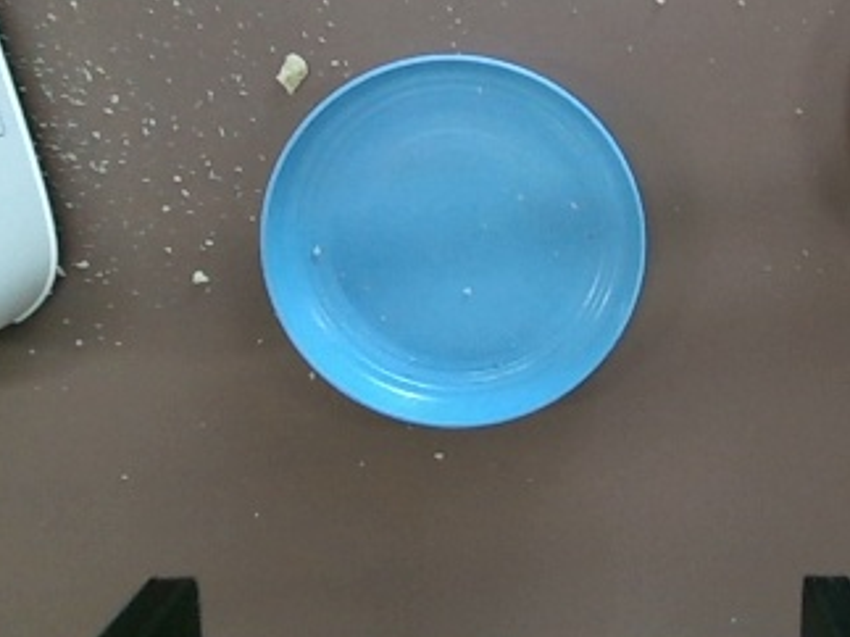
1. What distance separates the blue plate from the camera?
54.3 cm
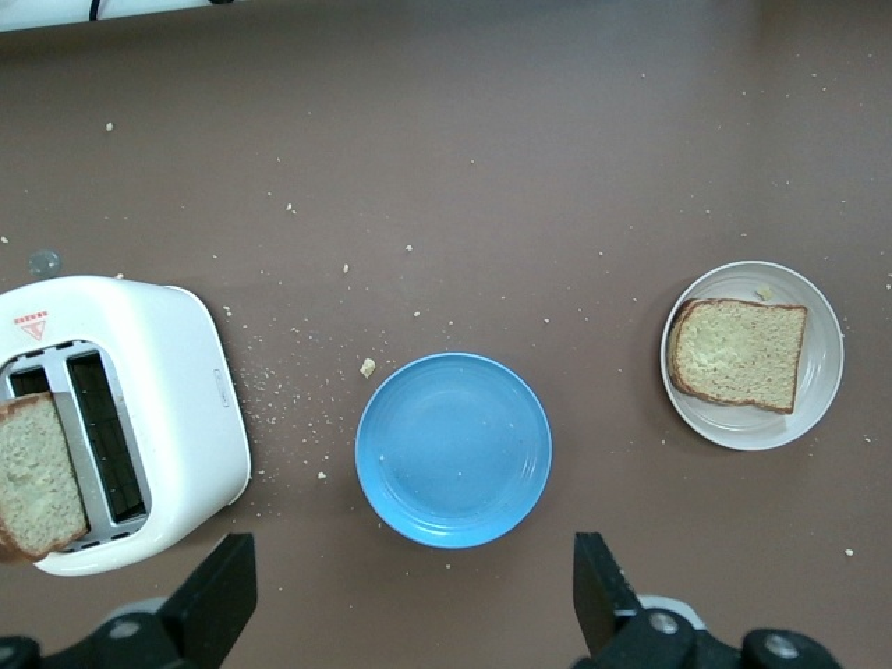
2. What distance separates the bread slice @ <735, 349> from the camera?
55.6 cm
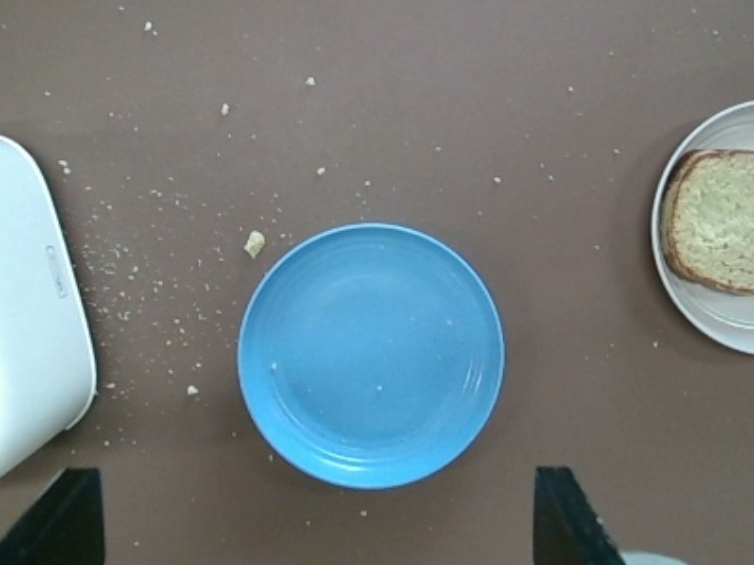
3. What distance separates the bread slice @ <753, 218> from the camera?
55.6 cm
